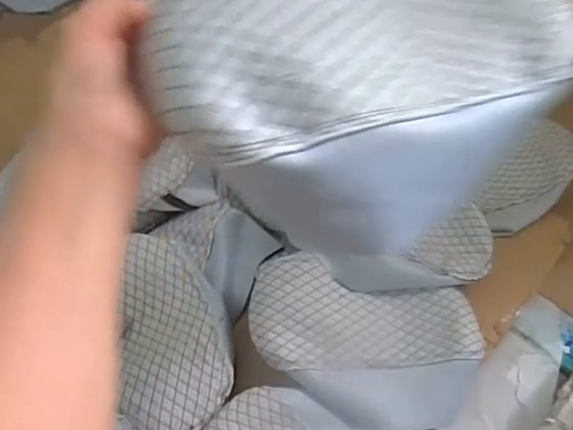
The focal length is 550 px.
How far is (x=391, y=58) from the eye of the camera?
14.27 inches

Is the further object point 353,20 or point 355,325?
point 355,325

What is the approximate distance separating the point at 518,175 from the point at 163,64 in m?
0.67

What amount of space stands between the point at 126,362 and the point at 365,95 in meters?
0.49

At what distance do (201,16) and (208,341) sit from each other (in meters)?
0.44

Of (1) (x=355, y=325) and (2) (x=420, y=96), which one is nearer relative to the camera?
(2) (x=420, y=96)

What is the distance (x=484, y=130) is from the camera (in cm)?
36.4

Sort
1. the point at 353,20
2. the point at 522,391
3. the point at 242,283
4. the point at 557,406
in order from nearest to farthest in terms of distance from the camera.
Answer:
the point at 353,20 → the point at 557,406 → the point at 522,391 → the point at 242,283

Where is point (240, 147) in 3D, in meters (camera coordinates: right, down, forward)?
(-0.025, -0.038, 0.325)

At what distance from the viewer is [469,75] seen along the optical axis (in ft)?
1.20

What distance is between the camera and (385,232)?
1.181 ft

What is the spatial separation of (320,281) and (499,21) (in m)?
0.40

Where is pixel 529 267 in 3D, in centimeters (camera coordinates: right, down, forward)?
(36.1, 7.7, 77.1)

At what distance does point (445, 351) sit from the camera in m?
0.66

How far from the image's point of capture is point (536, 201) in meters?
0.79

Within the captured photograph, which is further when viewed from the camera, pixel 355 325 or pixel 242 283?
pixel 242 283

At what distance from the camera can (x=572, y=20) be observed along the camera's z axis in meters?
0.38

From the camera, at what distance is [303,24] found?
0.36m

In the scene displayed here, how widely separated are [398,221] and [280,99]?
0.355 feet

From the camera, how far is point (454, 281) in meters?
0.70

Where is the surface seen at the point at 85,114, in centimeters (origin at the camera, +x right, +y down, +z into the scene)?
(-11.1, -5.5, 33.2)

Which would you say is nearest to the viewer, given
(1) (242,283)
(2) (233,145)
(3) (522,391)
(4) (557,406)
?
(2) (233,145)

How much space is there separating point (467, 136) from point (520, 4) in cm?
11.2
